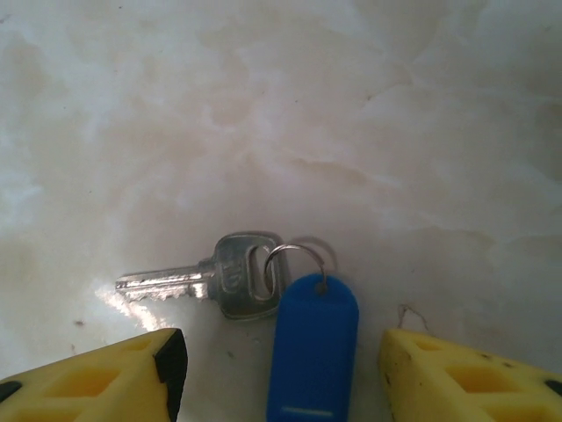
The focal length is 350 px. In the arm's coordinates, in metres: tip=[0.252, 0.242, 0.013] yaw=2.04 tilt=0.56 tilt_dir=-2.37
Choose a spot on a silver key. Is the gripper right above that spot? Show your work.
Silver key: at (219, 280)
Spot straight below the gripper: (283, 345)
Gap right in the picture ≈ -0.019 m
Gap up in the picture ≈ 0.018 m
Picture right, in the arm's axes = (cos(yaw), sin(yaw)) = (cos(2.04), sin(2.04)) = (-0.452, 0.892)
Picture up, in the arm's axes = (-sin(yaw), cos(yaw)) = (-0.892, -0.452)
Move = gap right × picture right + gap up × picture up = -0.019 × (-0.452, 0.892) + 0.018 × (-0.892, -0.452) = (-0.007, -0.025) m
Goal = tip + move = (0.252, 0.242) + (-0.007, -0.025) = (0.245, 0.217) m
Distance to move = √((-0.007)² + (-0.025)²) = 0.026 m
Lined up (within 0.02 m)? 0.026 ≥ 0.02, so no
